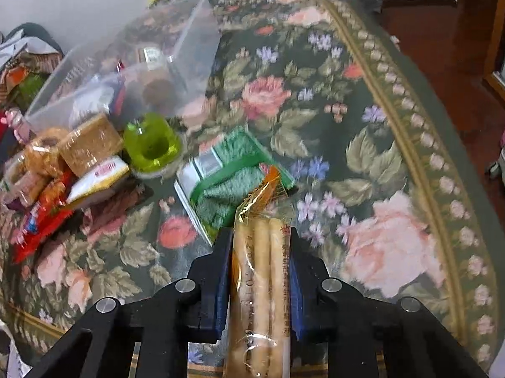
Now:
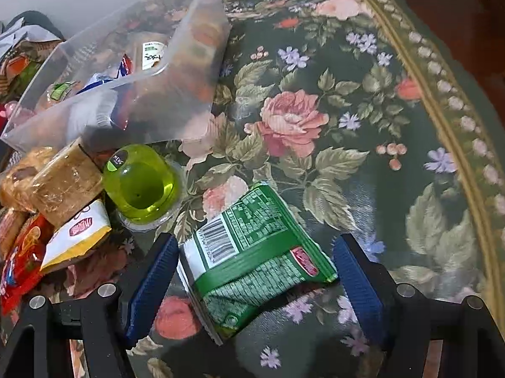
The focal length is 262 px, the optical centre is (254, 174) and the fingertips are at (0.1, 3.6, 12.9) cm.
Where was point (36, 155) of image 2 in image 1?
[55, 131]
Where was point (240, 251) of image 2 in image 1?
[224, 165]
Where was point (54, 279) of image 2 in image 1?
[70, 227]
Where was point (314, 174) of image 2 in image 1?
[278, 125]
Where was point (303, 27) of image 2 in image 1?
[276, 32]
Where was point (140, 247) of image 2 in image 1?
[150, 187]
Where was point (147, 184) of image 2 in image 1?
[158, 140]
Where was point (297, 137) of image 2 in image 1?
[268, 106]
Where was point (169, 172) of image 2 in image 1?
[174, 134]
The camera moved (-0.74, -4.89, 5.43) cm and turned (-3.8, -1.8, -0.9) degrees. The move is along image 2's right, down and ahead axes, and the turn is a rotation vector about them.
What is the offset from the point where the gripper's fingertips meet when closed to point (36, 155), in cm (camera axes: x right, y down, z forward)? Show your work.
Match in image 1: (55, 131)
Lens distortion: too large to triangulate
Estimated depth ≈ 19.0 cm
Right of the camera ≈ -21.7 cm
Down from the camera ≈ -1.8 cm
Offset = (right, down, depth) − fingertips = (-21.7, -1.8, 19.0) − (0.1, 3.6, 12.9) = (-21.8, -5.4, 6.1) cm
Between the fingers? no
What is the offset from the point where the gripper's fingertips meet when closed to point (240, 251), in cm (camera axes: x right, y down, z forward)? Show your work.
Match in image 1: (224, 165)
Lens distortion: small
Without the rotation = (224, 165) rotated by (3.8, 1.8, 0.9) degrees = (232, 147)
Disparity in y = 147 − 251 = -104 px
Pixels from centre = 147 − 174 = -27 px
Depth = (focal length × move down − pixels from centre × move ahead) ÷ disparity = (262 × (-4.89) − (-27) × 5.43) ÷ (-104) = (-1281.18 − (-146.61)) ÷ (-104) = -1134.57 ÷ (-104) = 10.9 cm
Right of the camera ≈ -0.6 cm
Down from the camera ≈ 3.4 cm
Offset = (right, down, depth) − fingertips = (-0.6, 3.4, 10.9) − (0.1, 3.6, 12.9) = (-0.7, -0.2, -2.0) cm
Between the fingers? yes
